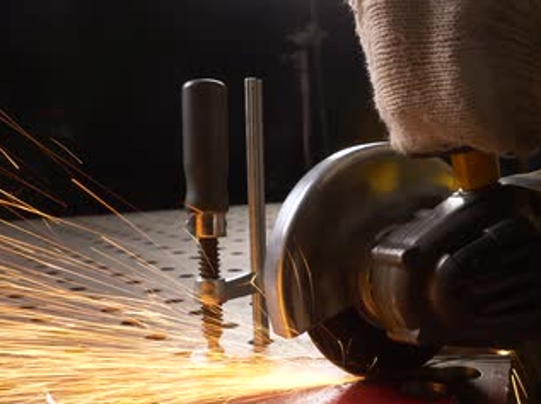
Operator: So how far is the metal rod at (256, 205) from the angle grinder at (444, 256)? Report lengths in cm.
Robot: roughly 27.3 centimetres
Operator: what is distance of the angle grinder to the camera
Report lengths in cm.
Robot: roughly 69.2 centimetres
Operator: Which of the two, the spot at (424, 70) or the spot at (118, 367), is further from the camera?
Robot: the spot at (118, 367)
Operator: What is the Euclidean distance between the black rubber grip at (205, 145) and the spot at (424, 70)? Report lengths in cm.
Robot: roughly 24.4 centimetres
